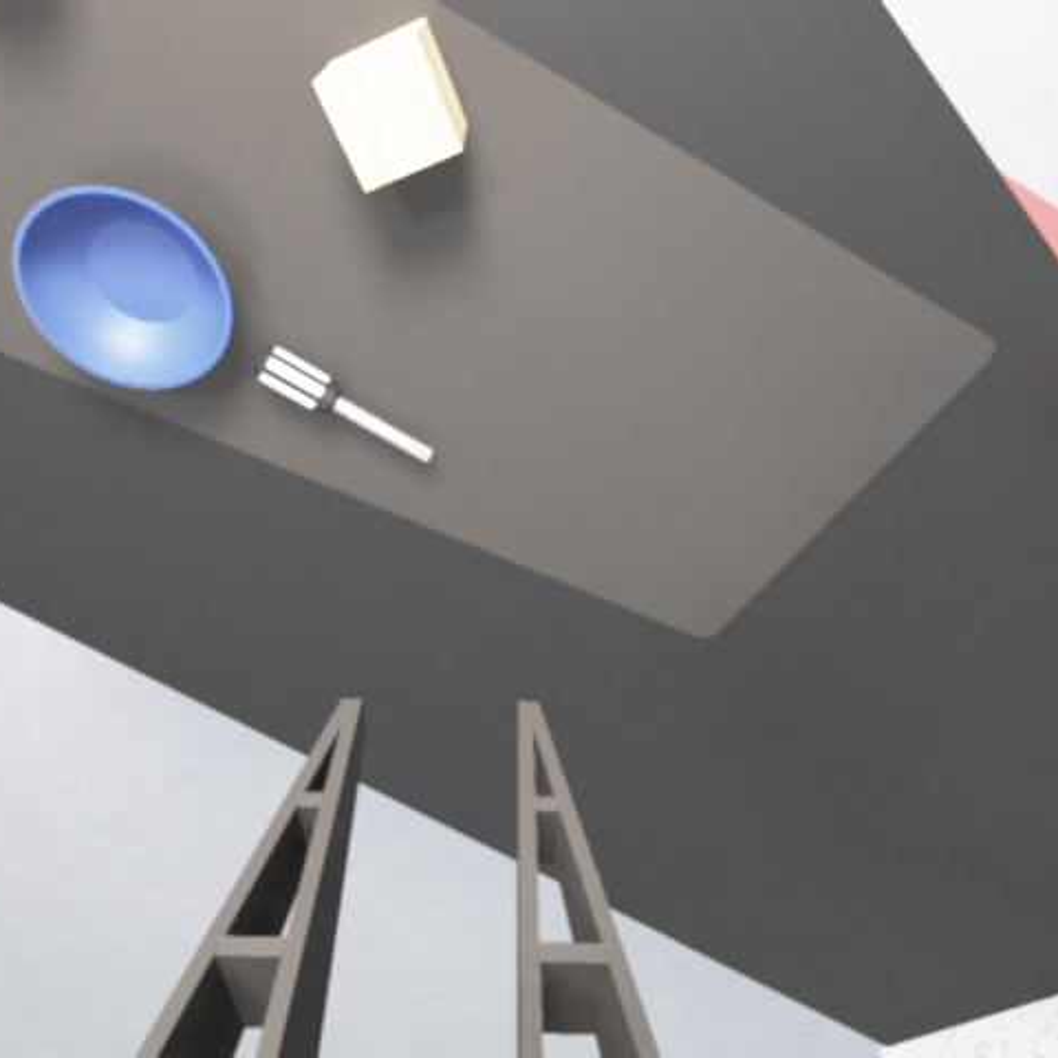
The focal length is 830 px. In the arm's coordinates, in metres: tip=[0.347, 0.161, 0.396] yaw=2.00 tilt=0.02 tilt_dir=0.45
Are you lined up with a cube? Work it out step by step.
Cube: pixel (393, 104)
Spot straight below the gripper: (490, 145)
Gap right in the image ≈ -0.039 m
Gap up in the image ≈ 0.028 m
Image right, in the arm's axes = (cos(yaw), sin(yaw)) = (cos(2.00), sin(2.00)) = (-0.416, 0.909)
Image up, in the arm's axes = (-sin(yaw), cos(yaw)) = (-0.909, -0.416)
Move = gap right × image right + gap up × image up = -0.039 × (-0.416, 0.909) + 0.028 × (-0.909, -0.416) = (-0.009, -0.047) m
New position = tip + move = (0.347, 0.161) + (-0.009, -0.047) = (0.338, 0.114) m
Distance to move = √((-0.009)² + (-0.047)²) = 0.048 m
Lined up (within 0.02 m)? 0.048 ≥ 0.02, so no
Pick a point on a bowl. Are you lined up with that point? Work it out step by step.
Bowl: pixel (122, 287)
Spot straight below the gripper: (490, 145)
Gap right in the image ≈ -0.197 m
Gap up in the image ≈ -0.070 m
Image right, in the arm's axes = (cos(yaw), sin(yaw)) = (cos(2.00), sin(2.00)) = (-0.416, 0.909)
Image up, in the arm's axes = (-sin(yaw), cos(yaw)) = (-0.909, -0.416)
Move = gap right × image right + gap up × image up = -0.197 × (-0.416, 0.909) + (-0.070) × (-0.909, -0.416) = (0.146, -0.150) m
New position = tip + move = (0.347, 0.161) + (0.146, -0.150) = (0.493, 0.011) m
Distance to move = √(0.146² + (-0.150)²) = 0.209 m
Lined up (within 0.02 m)? 0.209 ≥ 0.02, so no
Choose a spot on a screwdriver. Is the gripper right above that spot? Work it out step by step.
Screwdriver: pixel (325, 397)
Spot straight below the gripper: (490, 145)
Gap right in the image ≈ -0.093 m
Gap up in the image ≈ -0.128 m
Image right, in the arm's axes = (cos(yaw), sin(yaw)) = (cos(2.00), sin(2.00)) = (-0.416, 0.909)
Image up, in the arm's axes = (-sin(yaw), cos(yaw)) = (-0.909, -0.416)
Move = gap right × image right + gap up × image up = -0.093 × (-0.416, 0.909) + (-0.128) × (-0.909, -0.416) = (0.155, -0.031) m
New position = tip + move = (0.347, 0.161) + (0.155, -0.031) = (0.502, 0.130) m
Distance to move = √(0.155² + (-0.031)²) = 0.158 m
Lined up (within 0.02 m)? 0.158 ≥ 0.02, so no
